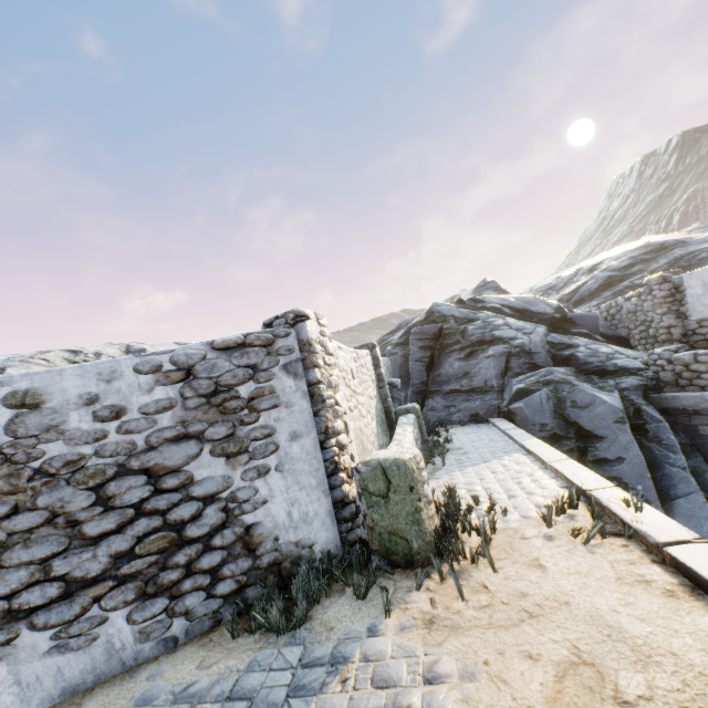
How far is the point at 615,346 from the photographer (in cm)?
1139

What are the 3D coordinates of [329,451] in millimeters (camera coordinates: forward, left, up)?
(4344, 305, -1201)

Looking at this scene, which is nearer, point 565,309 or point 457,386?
point 457,386

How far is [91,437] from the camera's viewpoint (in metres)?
3.50

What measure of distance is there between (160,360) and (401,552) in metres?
3.39

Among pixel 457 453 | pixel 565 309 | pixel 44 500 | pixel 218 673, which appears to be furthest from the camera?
pixel 565 309

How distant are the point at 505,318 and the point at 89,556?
42.6 ft

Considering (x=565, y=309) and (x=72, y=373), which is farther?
(x=565, y=309)

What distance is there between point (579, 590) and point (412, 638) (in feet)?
4.78

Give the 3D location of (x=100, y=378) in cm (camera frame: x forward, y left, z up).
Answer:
(362, 259, -25)

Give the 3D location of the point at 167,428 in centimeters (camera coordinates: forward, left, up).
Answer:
(377, 198, -80)

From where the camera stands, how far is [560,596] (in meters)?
2.94

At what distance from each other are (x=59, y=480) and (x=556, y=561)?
4.81 metres

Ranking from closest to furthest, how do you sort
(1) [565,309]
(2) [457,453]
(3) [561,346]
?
(2) [457,453] < (3) [561,346] < (1) [565,309]

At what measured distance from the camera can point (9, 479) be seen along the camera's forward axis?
321cm

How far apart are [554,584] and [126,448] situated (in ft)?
13.9

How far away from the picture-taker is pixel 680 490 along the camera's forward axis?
8.19 meters

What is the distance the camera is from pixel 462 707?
219 cm

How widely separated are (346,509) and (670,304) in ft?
36.1

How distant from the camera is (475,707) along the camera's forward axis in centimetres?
218

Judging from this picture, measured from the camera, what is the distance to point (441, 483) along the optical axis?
21.1ft

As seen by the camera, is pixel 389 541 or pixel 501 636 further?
pixel 389 541

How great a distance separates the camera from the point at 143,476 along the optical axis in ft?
11.8
